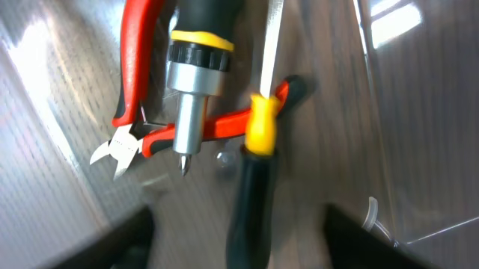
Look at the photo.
TCP to the pliers at (225, 127) along tool axis: 0.029 m
pre-approach TCP alignment for the pliers at (225, 127): left 0.005 m, then up 0.028 m
